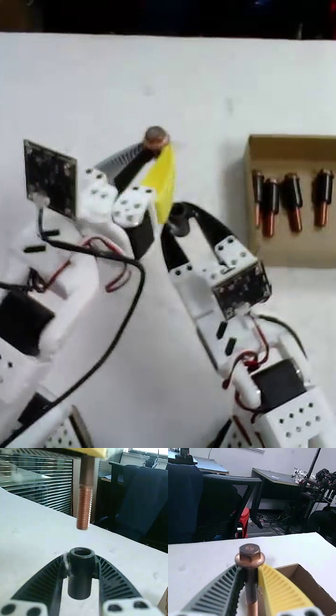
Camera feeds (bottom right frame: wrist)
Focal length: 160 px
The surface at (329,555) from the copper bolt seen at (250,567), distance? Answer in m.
0.614 metres
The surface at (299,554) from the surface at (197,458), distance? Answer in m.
1.497 metres
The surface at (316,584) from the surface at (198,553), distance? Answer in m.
0.332 metres
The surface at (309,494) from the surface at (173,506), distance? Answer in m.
1.697 metres
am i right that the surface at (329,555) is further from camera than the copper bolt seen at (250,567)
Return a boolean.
True
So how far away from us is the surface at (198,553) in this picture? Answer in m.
0.465 metres
